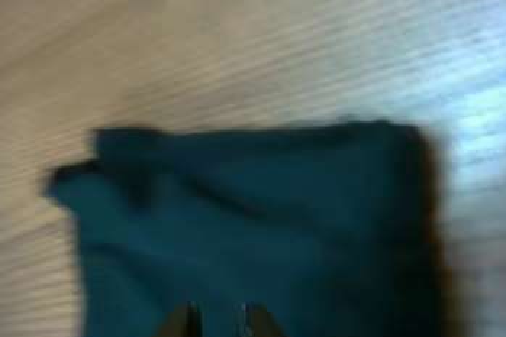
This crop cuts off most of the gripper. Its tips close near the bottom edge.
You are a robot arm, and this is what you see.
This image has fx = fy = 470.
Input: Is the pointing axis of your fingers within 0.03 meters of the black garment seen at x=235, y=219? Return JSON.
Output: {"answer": false}
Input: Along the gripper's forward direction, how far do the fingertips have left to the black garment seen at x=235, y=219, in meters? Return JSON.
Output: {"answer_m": 0.110}
